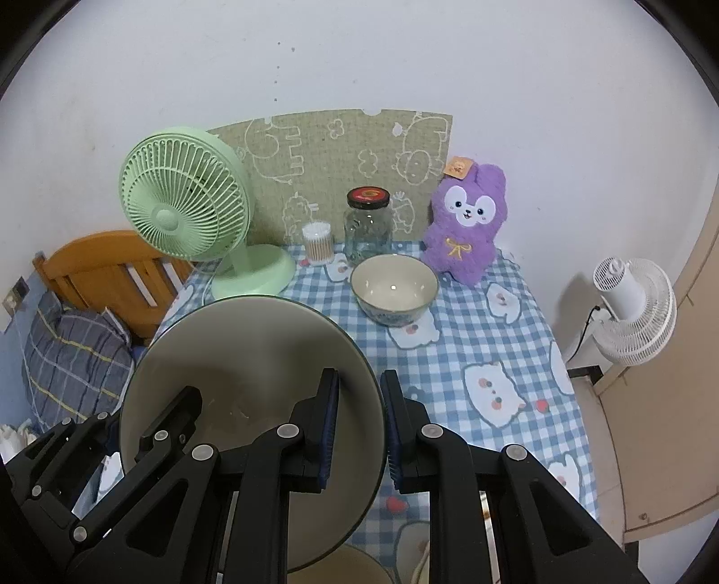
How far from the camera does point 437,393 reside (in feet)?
1.107

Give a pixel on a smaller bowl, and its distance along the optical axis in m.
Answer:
(394,288), 0.430 m

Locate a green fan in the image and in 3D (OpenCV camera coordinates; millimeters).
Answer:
[184,211], at (-209, -117, 274)

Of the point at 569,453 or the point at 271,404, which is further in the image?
the point at 569,453

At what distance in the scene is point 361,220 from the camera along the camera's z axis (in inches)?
17.12

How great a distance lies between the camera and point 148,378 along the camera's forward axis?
109mm

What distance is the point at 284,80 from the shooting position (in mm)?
330

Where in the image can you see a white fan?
(634, 306)

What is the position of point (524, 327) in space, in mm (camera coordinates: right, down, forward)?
(276, 31, 401)

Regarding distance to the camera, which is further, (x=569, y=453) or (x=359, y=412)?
(x=569, y=453)

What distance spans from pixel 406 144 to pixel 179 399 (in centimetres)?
48.3

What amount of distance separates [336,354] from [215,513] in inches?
3.06

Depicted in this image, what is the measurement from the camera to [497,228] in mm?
421

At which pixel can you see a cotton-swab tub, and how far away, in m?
(318, 243), 0.485 m

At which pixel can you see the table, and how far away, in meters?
(472,351), 0.379 meters

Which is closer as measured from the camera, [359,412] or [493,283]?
[359,412]

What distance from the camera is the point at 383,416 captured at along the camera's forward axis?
0.090 metres

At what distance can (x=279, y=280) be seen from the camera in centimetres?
47.9

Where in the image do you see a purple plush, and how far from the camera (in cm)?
[465,225], 42.0 cm

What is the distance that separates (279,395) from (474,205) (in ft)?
1.365

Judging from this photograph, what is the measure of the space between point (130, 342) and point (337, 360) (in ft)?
3.316

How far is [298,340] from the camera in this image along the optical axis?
12.6 centimetres

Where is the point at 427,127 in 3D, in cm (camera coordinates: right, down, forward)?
(11.9, -31.0, 39.2)
